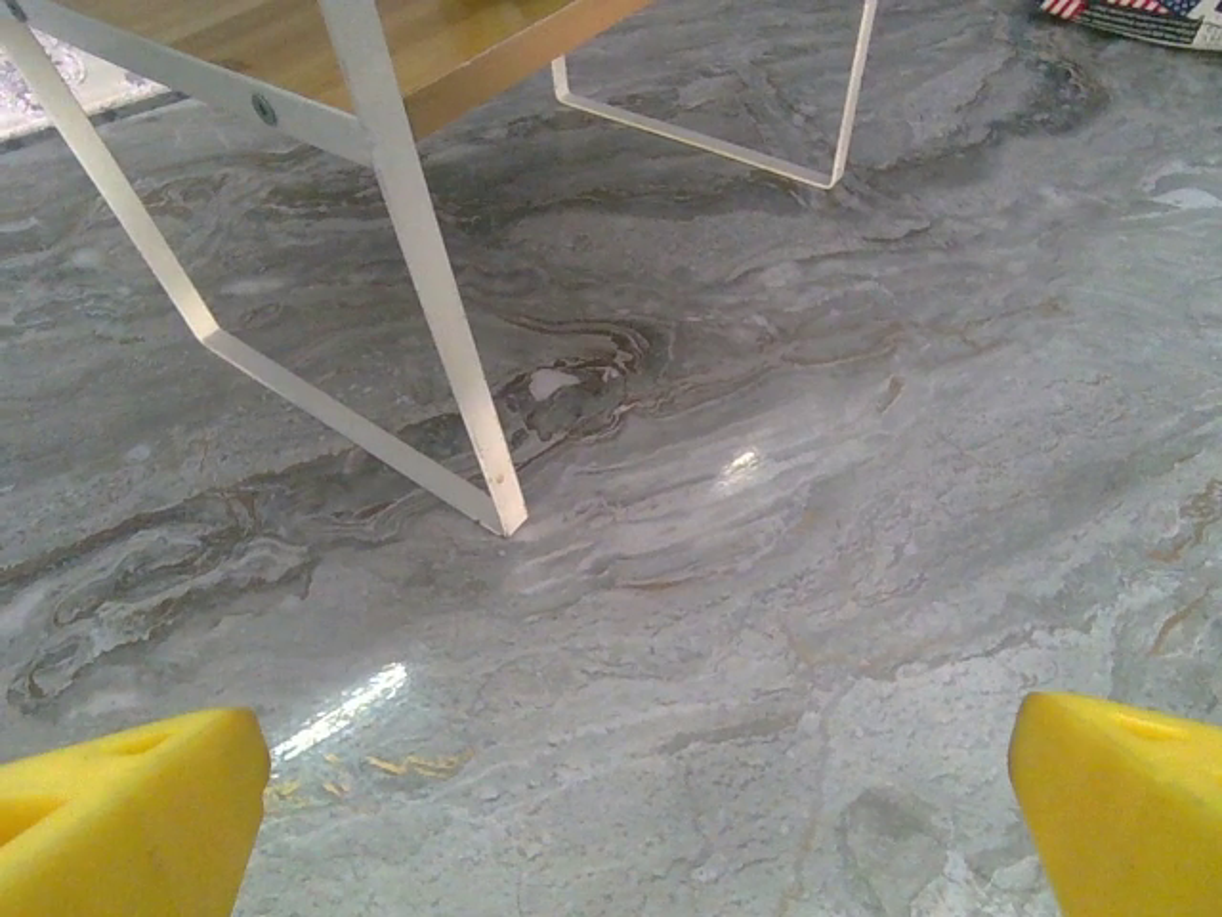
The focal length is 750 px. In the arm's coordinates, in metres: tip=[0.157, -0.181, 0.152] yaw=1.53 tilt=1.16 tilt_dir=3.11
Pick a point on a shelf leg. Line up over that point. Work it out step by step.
Shelf leg: at (430, 287)
Going straight down, the gripper lands: below the image
Error right in the image ≈ -0.052 m
Error up in the image ≈ 0.127 m
Image right, in the arm's axes = (cos(yaw), sin(yaw)) = (cos(1.53), sin(1.53)) = (0.041, 0.999)
Image up, in the arm's axes = (-sin(yaw), cos(yaw)) = (-0.999, 0.041)
Move = error right · image right + error up · image up = -0.052 · (0.041, 0.999) + 0.127 · (-0.999, 0.041) = (-0.129, -0.047) m
Goal = tip + move = (0.157, -0.181) + (-0.129, -0.047) = (0.028, -0.228) m
Length of the move = √((-0.129)² + (-0.047)²) = 0.137 m
Lined up before the move (within 0.02 m)? 0.137 ≥ 0.02, so no
